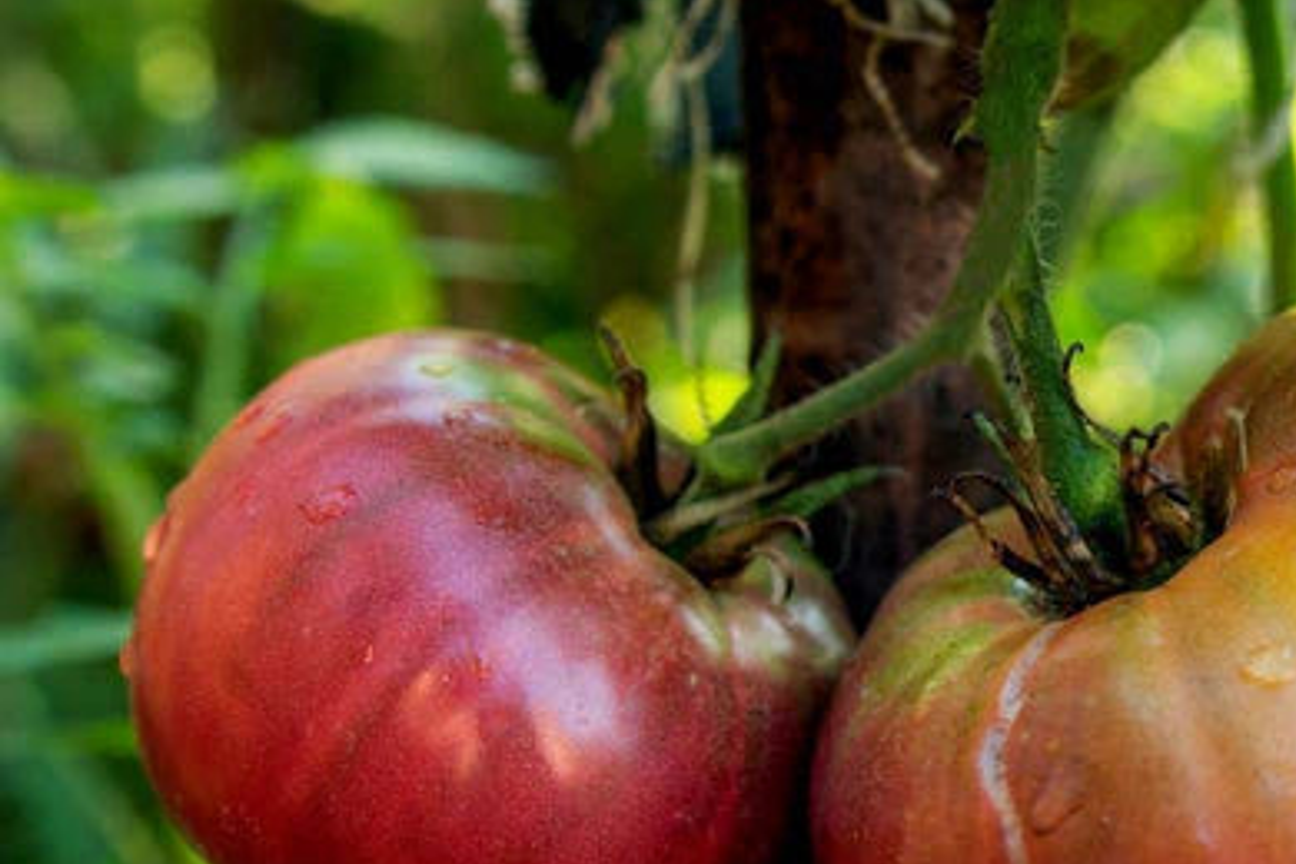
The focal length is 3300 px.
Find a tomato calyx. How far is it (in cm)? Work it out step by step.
Position in the image: (692, 500)
Edges: (599, 337), (805, 540)
Size in pixels = sqrt((805 - 599)**2 + (540 - 337)**2) = 289 px
Real size ~ 3.0 cm
Distance from the camera = focal length * real size / size in pixels = 3300 * 3.0 / 289 = 34.3 cm
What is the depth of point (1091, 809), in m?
0.289
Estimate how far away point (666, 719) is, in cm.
31.8
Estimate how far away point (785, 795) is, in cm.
32.8
